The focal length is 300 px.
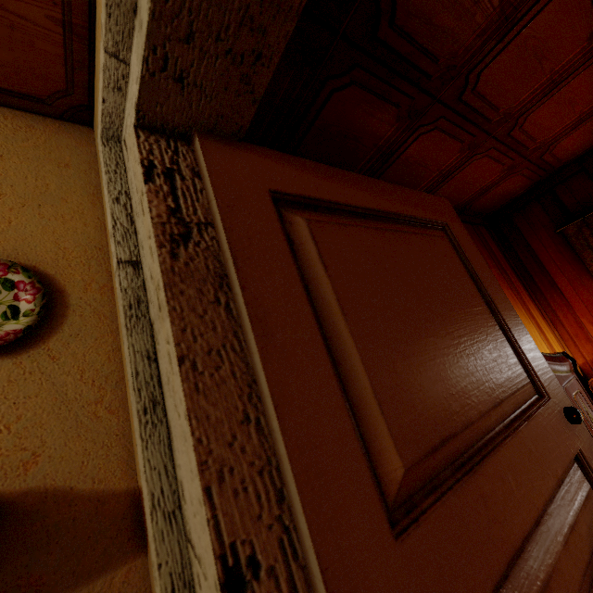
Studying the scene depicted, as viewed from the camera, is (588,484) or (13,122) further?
(13,122)

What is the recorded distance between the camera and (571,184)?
3209 mm

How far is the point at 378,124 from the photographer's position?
1.85m

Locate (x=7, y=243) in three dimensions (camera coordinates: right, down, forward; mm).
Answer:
(-939, -173, 965)

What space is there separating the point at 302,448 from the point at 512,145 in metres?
3.18

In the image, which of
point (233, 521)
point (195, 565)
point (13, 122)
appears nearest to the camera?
point (233, 521)

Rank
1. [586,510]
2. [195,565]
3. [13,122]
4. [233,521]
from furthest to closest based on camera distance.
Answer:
1. [13,122]
2. [586,510]
3. [195,565]
4. [233,521]

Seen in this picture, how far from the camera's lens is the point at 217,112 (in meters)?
0.62

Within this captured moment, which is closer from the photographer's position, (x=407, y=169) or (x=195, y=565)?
(x=195, y=565)

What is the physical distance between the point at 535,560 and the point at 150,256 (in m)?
0.97

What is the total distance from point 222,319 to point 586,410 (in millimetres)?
1964

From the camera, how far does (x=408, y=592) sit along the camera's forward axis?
1.40ft

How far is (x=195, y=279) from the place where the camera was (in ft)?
1.68

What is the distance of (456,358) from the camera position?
0.77 meters

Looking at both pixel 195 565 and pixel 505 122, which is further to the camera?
pixel 505 122

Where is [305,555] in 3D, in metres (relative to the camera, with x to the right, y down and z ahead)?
(0.01, 0.35, 0.40)

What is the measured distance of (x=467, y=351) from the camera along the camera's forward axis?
0.81 m

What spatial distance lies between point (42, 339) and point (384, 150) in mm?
2166

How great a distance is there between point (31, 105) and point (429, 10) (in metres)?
1.75

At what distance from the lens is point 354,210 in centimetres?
86

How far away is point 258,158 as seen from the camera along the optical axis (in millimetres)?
711

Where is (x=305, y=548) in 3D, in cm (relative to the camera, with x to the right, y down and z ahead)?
(1, 34, 40)

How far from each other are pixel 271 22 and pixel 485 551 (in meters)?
1.00
